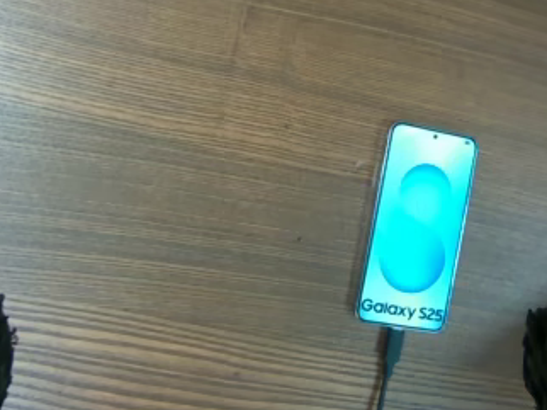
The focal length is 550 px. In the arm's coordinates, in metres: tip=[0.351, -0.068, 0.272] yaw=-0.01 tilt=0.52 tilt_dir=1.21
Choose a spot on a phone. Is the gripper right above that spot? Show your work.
Phone: pixel (427, 167)
Spot straight below the gripper: (196, 204)
Offset right in the image ≈ 0.166 m
Offset up in the image ≈ 0.027 m
Image right, in the arm's axes = (cos(yaw), sin(yaw)) = (cos(-0.01), sin(-0.01)) = (1.000, -0.010)
Image up, in the arm's axes = (-sin(yaw), cos(yaw)) = (0.010, 1.000)
Move = offset right × image right + offset up × image up = 0.166 × (1.000, -0.010) + 0.027 × (0.010, 1.000) = (0.166, 0.025) m
Target = tip + move = (0.351, -0.068) + (0.166, 0.025) = (0.517, -0.043) m
Distance to move = √(0.166² + 0.025²) = 0.168 m
Lined up (within 0.02 m)? 0.168 ≥ 0.02, so no
